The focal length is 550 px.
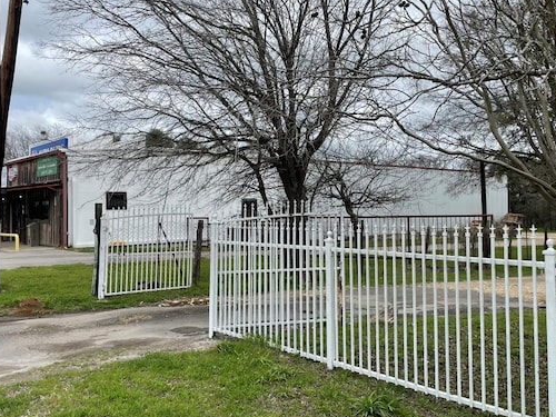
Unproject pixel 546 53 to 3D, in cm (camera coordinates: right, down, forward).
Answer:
(234, -135, 476)

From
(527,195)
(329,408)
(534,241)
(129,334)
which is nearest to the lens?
(534,241)

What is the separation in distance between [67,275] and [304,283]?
8.34 meters

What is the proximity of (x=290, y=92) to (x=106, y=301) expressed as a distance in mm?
5039

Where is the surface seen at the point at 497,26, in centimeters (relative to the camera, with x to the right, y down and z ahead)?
(254, -211, 632)

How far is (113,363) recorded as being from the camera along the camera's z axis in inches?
224

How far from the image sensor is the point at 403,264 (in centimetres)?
455

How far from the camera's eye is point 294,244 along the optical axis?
5.81 metres

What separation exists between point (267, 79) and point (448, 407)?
6.73m

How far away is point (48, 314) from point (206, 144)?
429 cm

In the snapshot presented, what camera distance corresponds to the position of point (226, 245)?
21.9 ft

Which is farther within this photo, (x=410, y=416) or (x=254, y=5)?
(x=254, y=5)

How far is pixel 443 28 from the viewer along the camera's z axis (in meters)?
6.52

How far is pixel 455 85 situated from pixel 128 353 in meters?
4.50

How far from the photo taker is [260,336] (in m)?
6.32

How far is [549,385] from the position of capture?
3.65m

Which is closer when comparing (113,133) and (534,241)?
(534,241)

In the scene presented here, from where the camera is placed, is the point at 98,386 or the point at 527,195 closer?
the point at 98,386

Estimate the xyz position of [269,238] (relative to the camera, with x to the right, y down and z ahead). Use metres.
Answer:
(-0.09, 0.33, 6.14)

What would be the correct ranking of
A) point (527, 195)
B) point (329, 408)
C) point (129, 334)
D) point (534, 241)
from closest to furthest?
point (534, 241) < point (329, 408) < point (129, 334) < point (527, 195)

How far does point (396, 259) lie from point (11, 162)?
26960 millimetres

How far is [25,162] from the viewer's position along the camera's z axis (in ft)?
88.0

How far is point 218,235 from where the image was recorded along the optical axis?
6.82 m
